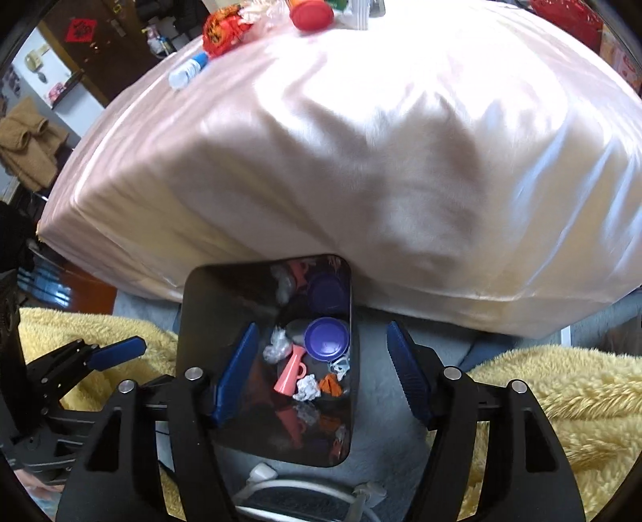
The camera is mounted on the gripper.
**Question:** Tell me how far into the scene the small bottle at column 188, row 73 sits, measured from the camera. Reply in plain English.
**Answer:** Its depth is about 0.139 metres.

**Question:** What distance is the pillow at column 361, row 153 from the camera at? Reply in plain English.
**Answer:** Maybe 0.088 metres.

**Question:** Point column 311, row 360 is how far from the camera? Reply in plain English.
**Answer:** It's about 0.406 metres away.

